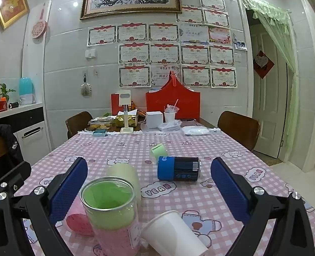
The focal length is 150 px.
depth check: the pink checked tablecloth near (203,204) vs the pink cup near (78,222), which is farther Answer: The pink checked tablecloth
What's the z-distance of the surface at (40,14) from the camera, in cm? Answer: 96.8 cm
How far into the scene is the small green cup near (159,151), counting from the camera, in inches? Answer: 19.8 in
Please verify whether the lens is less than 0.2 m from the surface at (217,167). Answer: Yes
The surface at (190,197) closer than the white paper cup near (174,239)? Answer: No
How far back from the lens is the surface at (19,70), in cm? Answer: 108.6 cm
